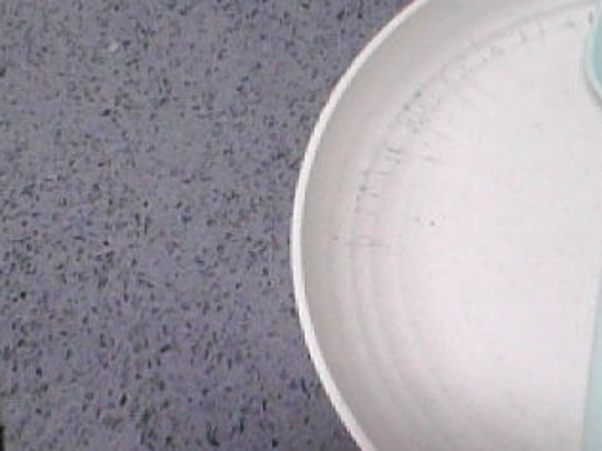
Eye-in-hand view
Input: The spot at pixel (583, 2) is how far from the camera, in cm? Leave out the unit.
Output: 29.3
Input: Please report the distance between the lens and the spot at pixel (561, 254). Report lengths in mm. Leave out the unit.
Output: 267
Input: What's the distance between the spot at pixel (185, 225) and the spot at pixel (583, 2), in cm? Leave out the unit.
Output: 14.5
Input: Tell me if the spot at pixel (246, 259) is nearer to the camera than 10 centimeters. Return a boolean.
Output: false
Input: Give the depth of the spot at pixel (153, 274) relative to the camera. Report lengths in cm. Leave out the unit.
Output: 29.4
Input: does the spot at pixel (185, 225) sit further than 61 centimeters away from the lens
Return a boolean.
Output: false
